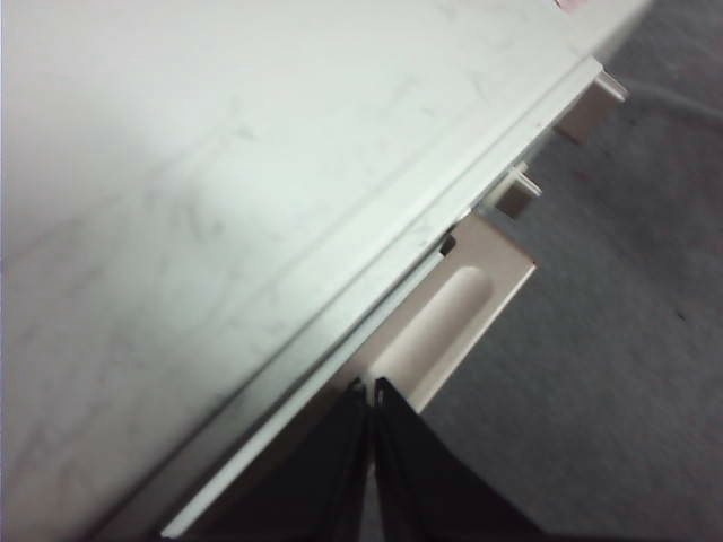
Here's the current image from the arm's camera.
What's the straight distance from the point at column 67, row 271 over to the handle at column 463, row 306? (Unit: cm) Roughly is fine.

They're about 9 centimeters apart.

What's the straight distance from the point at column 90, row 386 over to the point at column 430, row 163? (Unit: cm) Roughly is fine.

They're about 10 centimeters apart.

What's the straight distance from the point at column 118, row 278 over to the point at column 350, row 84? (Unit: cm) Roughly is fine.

They're about 8 centimeters apart.

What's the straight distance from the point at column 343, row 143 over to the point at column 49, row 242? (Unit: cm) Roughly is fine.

They're about 7 centimeters apart.

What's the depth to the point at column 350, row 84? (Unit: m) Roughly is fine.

Approximately 0.15 meters.

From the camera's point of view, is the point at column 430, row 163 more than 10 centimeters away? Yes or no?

Yes

